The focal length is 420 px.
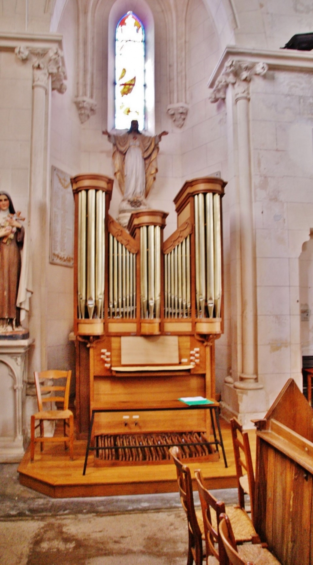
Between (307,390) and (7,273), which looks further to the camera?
(307,390)

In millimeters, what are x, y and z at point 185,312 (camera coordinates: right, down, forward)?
(366, 380, 5219)

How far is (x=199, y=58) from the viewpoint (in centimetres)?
820

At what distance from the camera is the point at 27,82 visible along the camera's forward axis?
6.05m

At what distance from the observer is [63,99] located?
752 centimetres

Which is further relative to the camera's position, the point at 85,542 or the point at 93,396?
the point at 93,396

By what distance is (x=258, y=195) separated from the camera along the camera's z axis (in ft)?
20.7

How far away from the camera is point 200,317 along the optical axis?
5098 mm

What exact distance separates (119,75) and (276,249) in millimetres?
5150

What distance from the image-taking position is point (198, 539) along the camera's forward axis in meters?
2.33

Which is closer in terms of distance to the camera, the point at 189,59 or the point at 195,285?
the point at 195,285

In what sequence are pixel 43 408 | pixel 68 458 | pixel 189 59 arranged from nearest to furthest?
1. pixel 68 458
2. pixel 43 408
3. pixel 189 59

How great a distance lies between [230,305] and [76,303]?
2.68 metres

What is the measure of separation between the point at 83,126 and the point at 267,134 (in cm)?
369

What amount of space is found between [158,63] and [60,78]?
10.0 feet

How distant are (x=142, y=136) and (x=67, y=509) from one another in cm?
661

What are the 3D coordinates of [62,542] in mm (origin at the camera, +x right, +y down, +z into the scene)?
(-725, 2015, 3240)

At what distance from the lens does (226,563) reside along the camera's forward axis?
1770 mm

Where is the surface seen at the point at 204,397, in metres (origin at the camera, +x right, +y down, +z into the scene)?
(0.60, 1.42, 5.16)

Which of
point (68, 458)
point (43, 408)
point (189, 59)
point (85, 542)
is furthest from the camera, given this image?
point (189, 59)

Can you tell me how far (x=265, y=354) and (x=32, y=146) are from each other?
4521 mm

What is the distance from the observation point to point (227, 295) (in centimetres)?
704

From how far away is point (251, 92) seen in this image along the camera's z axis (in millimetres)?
6453
